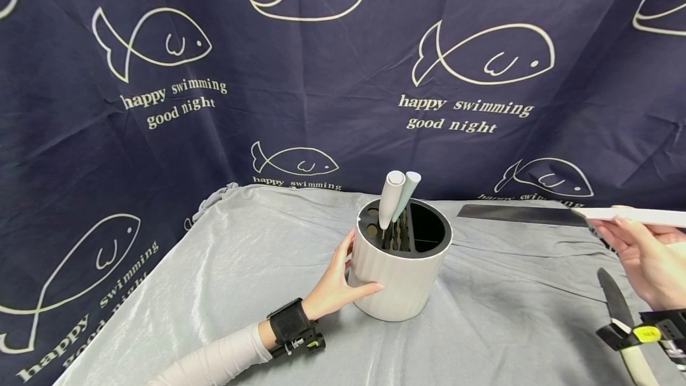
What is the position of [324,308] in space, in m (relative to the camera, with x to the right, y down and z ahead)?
(-0.027, 0.187, 0.371)

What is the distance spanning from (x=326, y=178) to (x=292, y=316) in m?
0.41

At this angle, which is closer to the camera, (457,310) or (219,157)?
(457,310)

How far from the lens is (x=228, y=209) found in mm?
698

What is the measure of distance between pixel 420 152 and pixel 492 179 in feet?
0.67

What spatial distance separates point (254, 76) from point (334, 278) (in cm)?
47.0

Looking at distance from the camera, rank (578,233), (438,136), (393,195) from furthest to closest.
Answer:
(578,233), (438,136), (393,195)

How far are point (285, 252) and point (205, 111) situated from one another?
426mm

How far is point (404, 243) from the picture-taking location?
366 mm

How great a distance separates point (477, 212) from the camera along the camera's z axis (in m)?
0.41

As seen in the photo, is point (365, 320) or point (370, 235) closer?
point (370, 235)

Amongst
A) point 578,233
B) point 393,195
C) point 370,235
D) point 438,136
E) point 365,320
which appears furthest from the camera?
point 578,233

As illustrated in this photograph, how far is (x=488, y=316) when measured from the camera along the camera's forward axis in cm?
47.3

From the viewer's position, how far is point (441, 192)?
693 millimetres

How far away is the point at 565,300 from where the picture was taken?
19.49 inches

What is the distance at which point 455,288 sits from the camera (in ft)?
1.70

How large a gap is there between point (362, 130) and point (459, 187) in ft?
1.04

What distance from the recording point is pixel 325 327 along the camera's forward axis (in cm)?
44.9

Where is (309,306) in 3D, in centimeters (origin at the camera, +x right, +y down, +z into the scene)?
(-4.9, 18.5, 37.3)

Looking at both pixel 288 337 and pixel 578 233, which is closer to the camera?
pixel 288 337

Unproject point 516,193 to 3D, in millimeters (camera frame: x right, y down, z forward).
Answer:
(468, 3, 680)

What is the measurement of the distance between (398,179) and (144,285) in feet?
1.81

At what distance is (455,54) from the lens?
45.8 centimetres
